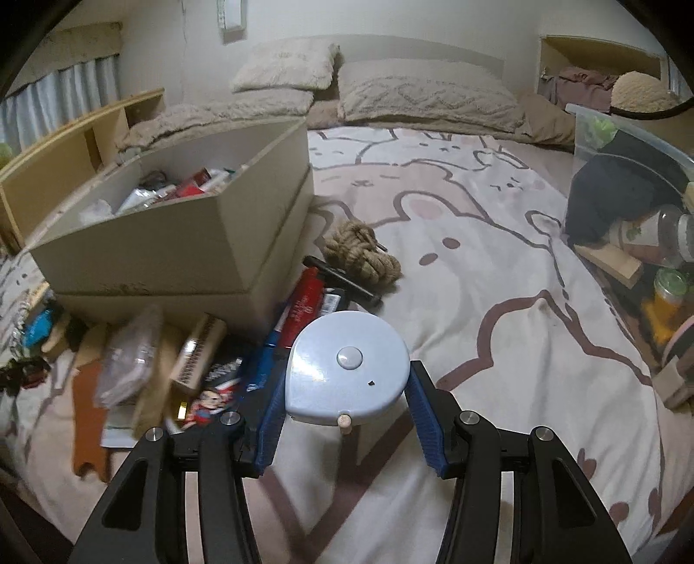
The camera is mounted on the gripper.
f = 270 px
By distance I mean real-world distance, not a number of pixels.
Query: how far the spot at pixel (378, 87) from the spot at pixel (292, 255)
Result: 79.1 cm
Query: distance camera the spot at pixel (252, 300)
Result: 16.8 cm
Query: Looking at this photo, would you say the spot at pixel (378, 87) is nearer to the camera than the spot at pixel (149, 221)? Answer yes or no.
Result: no
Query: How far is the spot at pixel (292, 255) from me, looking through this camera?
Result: 26.1 cm
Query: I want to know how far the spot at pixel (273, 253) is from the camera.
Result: 19.9 cm
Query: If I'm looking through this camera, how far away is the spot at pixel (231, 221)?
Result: 13.5 cm
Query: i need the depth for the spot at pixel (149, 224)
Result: 12.3 cm
